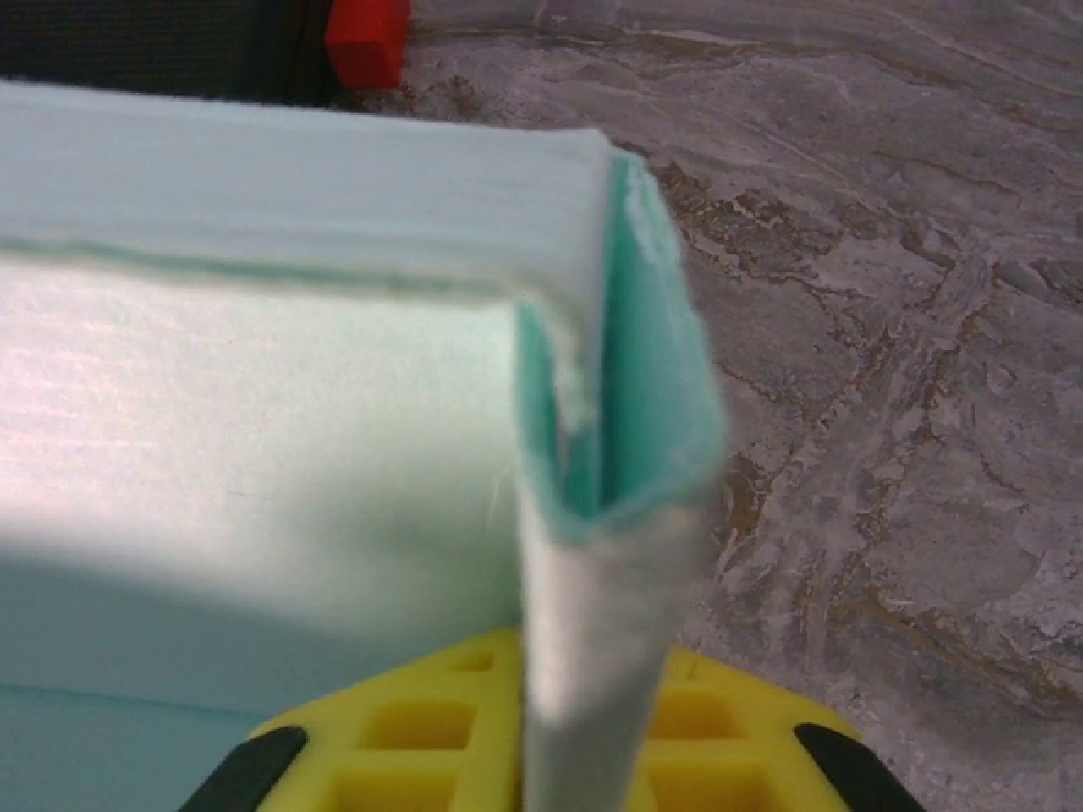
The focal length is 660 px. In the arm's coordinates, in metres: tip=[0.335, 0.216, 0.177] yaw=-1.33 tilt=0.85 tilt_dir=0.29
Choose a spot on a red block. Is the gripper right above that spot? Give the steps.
Red block: at (366, 29)
Going straight down, the gripper lands at: (578, 676)
Gap right in the image ~ -0.090 m
Gap up in the image ~ 0.291 m
Image right, in the arm's axes = (cos(yaw), sin(yaw)) = (cos(-1.33), sin(-1.33)) = (0.238, -0.971)
Image up, in the arm's axes = (-sin(yaw), cos(yaw)) = (0.971, 0.238)
Move = gap right * image right + gap up * image up = -0.090 * (0.238, -0.971) + 0.291 * (0.971, 0.238) = (0.261, 0.157) m
New position = tip + move = (0.335, 0.216) + (0.261, 0.157) = (0.596, 0.373) m
Length of the move = sqrt(0.261**2 + 0.157**2) = 0.305 m
Lined up (within 0.02 m)? 0.305 >= 0.02, so no
